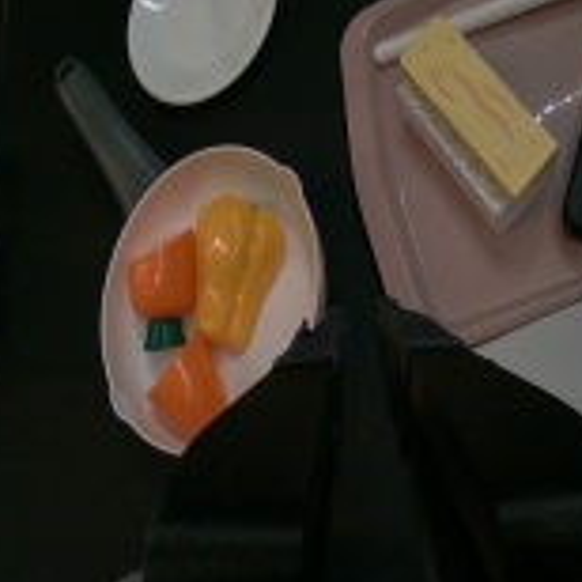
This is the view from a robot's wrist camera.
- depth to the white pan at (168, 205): 31.3 centimeters
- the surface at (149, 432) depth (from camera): 28.6 centimeters
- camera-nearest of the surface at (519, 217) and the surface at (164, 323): the surface at (519, 217)
